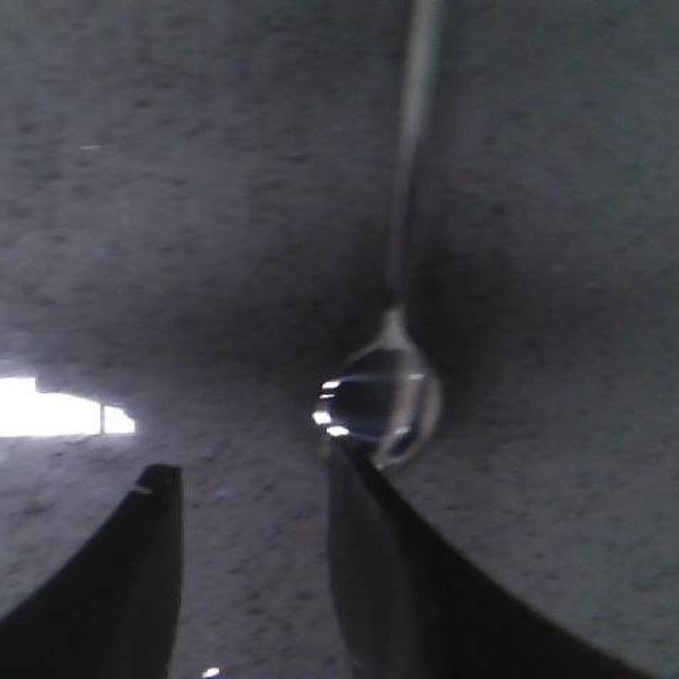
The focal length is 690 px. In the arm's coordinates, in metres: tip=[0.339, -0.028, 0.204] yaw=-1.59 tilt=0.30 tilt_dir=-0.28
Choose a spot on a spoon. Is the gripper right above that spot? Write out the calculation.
Spoon: at (384, 395)
Going straight down, the gripper lands at: (235, 406)
Offset right in the image ≈ 0.046 m
Offset up in the image ≈ 0.002 m
Image right, in the arm's axes = (cos(yaw), sin(yaw)) = (cos(-1.59), sin(-1.59)) = (-0.019, -1.000)
Image up, in the arm's axes = (-sin(yaw), cos(yaw)) = (1.000, -0.019)
Move = offset right × image right + offset up × image up = 0.046 × (-0.019, -1.000) + 0.002 × (1.000, -0.019) = (0.001, -0.046) m
Goal = tip + move = (0.339, -0.028) + (0.001, -0.046) = (0.340, -0.074) m
Length of the move = √(0.001² + (-0.046)²) = 0.046 m
Lined up (within 0.02 m)? 0.046 ≥ 0.02, so no
